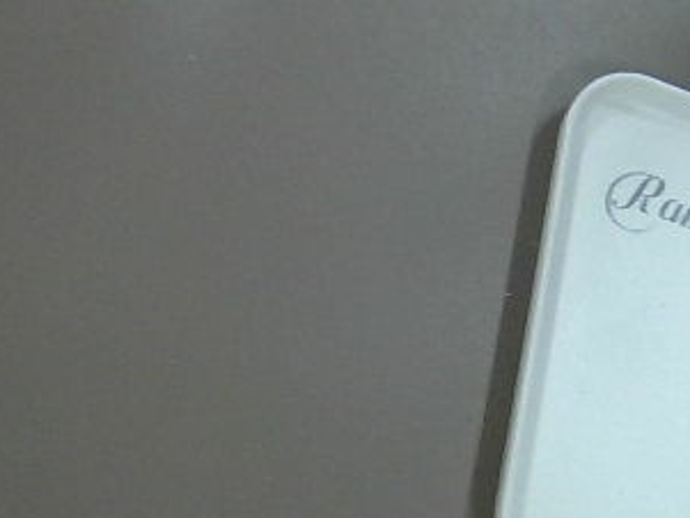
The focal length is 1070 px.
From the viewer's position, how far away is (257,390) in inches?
14.46

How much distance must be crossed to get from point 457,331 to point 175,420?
0.112 m

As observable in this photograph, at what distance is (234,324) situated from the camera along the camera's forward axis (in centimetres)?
37.1

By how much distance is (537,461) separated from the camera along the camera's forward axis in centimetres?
39.4

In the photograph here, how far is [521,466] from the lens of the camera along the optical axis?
15.34 inches

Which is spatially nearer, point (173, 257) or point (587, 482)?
point (173, 257)

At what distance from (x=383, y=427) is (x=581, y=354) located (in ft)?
0.289

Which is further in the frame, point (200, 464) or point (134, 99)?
point (134, 99)

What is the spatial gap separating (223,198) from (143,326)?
55 mm

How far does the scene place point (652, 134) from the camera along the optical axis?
1.479ft

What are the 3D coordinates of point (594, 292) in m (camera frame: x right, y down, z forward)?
(0.099, 0.013, 0.422)

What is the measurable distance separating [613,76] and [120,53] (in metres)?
0.195

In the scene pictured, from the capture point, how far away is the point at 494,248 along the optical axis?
0.414 metres

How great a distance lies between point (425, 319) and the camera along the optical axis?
0.396 metres

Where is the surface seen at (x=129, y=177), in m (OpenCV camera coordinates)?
(-0.074, -0.028, 0.373)

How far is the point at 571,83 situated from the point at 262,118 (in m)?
0.135

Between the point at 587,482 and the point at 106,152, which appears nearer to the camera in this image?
the point at 106,152

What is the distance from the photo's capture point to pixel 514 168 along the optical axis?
16.76 inches

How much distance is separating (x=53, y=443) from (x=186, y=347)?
0.178 feet

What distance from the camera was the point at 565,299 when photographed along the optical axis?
0.417 m

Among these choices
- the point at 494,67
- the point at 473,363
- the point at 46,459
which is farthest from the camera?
the point at 494,67

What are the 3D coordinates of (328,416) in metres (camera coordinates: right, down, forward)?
(-0.006, 0.055, 0.373)

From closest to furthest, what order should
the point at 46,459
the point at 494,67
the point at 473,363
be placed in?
1. the point at 46,459
2. the point at 473,363
3. the point at 494,67
